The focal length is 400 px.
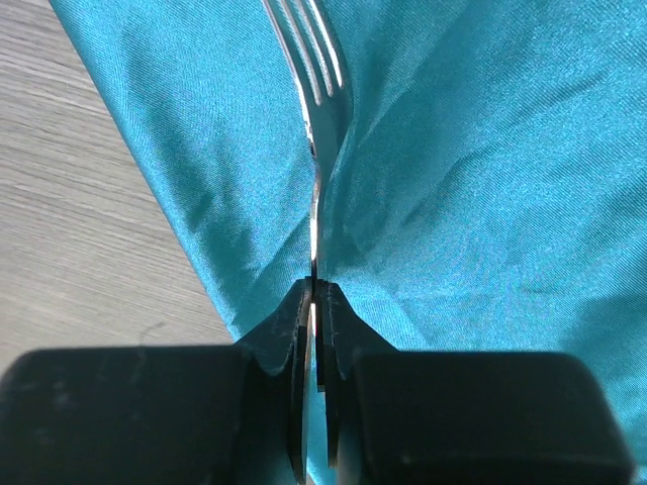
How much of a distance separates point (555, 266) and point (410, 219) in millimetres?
53

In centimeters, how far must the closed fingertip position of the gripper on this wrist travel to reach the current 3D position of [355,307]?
2.5

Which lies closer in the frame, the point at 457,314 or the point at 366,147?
the point at 366,147

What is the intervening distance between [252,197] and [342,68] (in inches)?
2.15

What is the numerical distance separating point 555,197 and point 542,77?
0.125 ft

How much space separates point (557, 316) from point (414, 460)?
144 mm

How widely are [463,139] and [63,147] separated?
14.8cm

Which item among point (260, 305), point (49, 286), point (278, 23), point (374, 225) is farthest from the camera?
point (49, 286)

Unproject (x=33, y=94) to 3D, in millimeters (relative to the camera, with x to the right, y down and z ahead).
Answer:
(-105, -53, 141)

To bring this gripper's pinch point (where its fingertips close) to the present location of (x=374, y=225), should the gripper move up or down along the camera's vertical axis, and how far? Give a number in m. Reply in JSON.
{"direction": "up", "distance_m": 0.024}

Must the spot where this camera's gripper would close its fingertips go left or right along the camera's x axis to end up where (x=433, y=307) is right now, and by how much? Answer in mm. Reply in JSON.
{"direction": "right", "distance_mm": 46}

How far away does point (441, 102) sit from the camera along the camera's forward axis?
11.4 centimetres

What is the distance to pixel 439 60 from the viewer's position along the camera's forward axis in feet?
0.353

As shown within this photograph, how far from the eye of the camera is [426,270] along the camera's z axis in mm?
150

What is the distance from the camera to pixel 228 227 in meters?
0.152

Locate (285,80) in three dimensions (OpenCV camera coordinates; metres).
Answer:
(-0.012, -0.048, 0.117)

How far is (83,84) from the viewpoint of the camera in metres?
0.135

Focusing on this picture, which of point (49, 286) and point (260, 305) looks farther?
point (49, 286)

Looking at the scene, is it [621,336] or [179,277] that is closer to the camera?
[621,336]

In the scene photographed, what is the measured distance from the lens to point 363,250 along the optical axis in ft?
0.488

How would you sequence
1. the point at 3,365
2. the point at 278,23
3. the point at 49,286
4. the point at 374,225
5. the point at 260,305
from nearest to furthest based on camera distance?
the point at 278,23, the point at 374,225, the point at 260,305, the point at 49,286, the point at 3,365

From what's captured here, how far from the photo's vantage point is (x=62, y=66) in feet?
0.436

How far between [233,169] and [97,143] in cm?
5.7

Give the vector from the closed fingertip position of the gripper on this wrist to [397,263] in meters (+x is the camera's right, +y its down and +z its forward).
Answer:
(0.030, -0.010, 0.001)

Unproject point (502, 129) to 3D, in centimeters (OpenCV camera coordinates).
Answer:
(5.2, -3.3, 11.5)

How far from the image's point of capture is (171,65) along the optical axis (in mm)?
120

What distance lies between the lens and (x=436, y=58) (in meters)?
0.107
